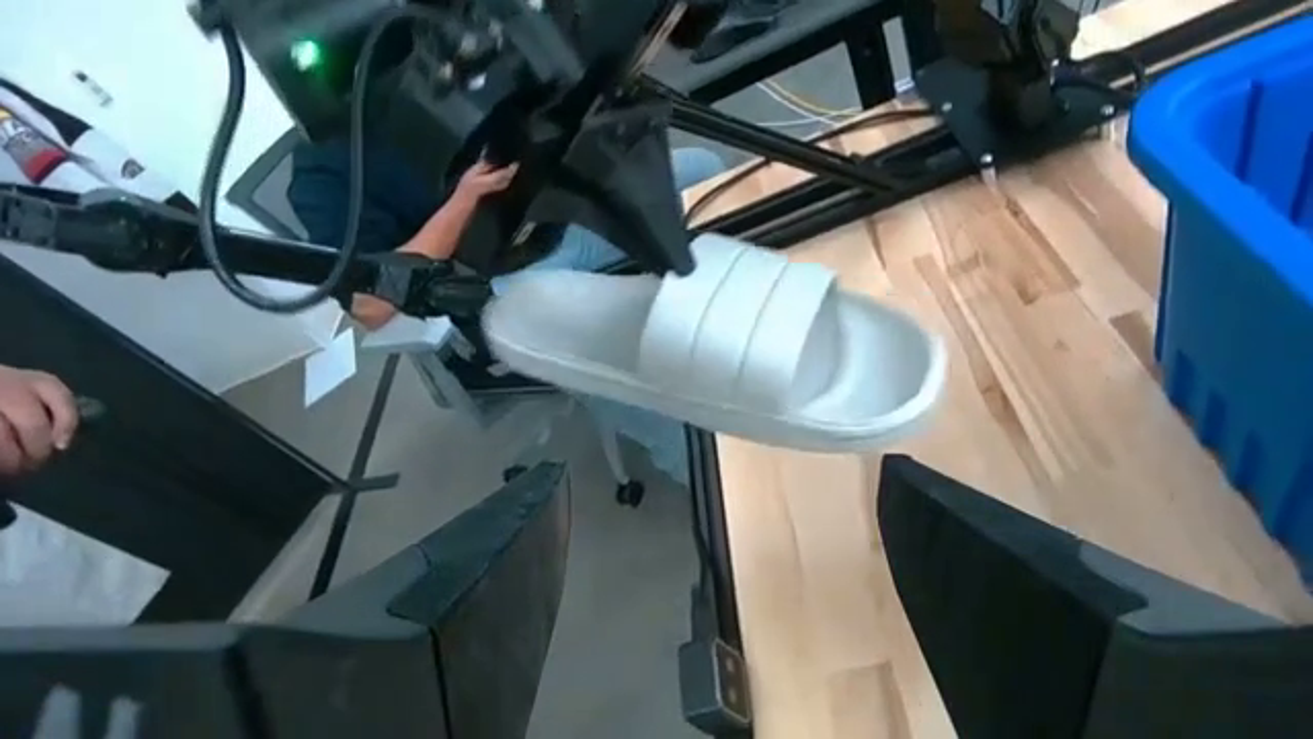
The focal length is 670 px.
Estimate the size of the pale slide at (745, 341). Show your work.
True size ≈ 20.8 cm
Edge pixels: (515, 275), (937, 397)
Size in the image = √((937 - 515)² + (397 - 275)²) = 439 px
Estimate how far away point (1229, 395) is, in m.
0.35
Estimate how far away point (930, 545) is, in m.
0.09
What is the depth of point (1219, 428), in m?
0.38
